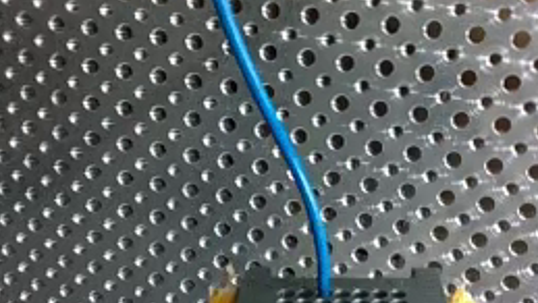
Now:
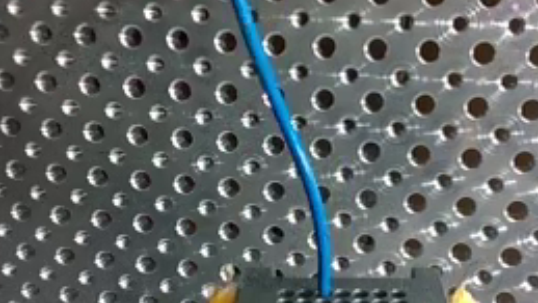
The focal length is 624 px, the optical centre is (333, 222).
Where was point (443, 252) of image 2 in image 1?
[466, 239]
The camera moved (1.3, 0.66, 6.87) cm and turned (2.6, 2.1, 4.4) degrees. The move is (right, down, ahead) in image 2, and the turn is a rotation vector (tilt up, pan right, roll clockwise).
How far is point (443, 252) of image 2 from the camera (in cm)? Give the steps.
In image 1: (466, 239)
Lens distortion: small
Without the rotation = (466, 239) rotated by (-2.6, -2.1, -4.4) degrees = (444, 258)
Disparity in y = 258 - 252 = 6 px, too small to triangulate
Estimated depth: about 26.2 cm
